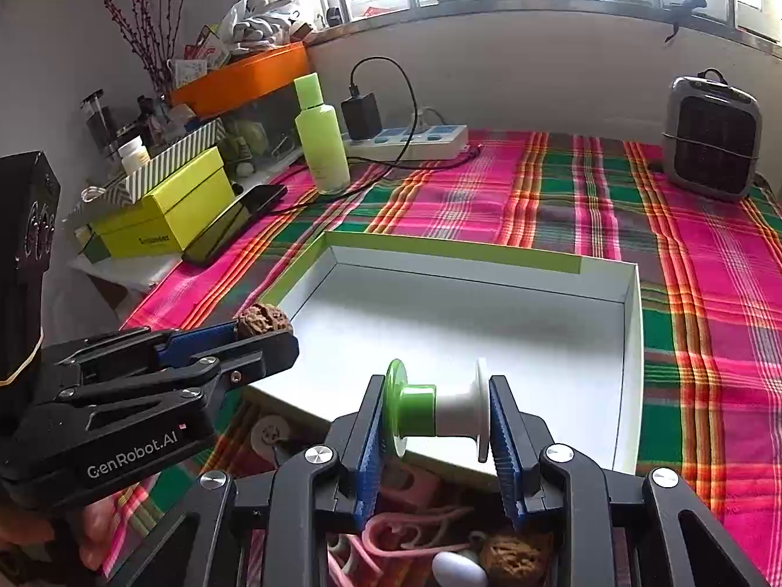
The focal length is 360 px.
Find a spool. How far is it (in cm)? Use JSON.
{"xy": [412, 409], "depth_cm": 10.0}
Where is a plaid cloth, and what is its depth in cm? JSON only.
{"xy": [731, 411], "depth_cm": 14.8}
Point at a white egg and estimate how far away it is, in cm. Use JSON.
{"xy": [458, 571], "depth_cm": 11.1}
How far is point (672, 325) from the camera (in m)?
0.203
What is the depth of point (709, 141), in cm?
26.7
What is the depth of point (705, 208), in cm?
29.5
